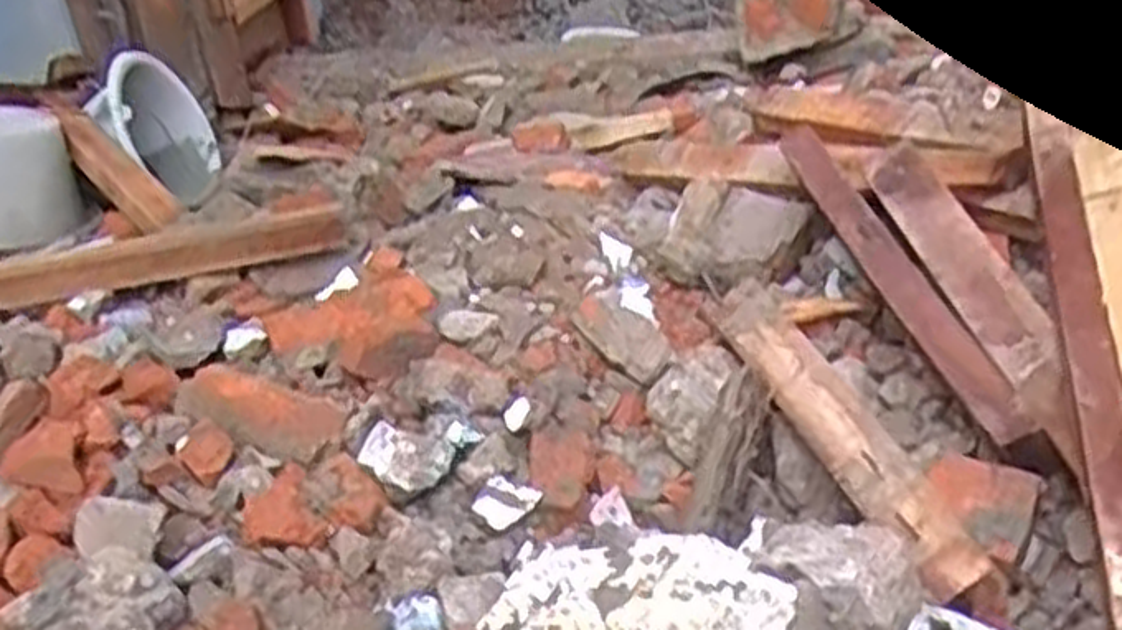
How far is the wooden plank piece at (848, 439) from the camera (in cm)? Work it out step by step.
Edges: (729, 293), (968, 589)
Physical size ≈ 31.2 cm
Apparent size = √((968 − 729)² + (589 − 293)²) = 380 px
Focal length ≈ 1180 px
Distance from the camera = focal length × physical size ÷ apparent size = 1180 × 31.2 ÷ 380 = 96.9 cm
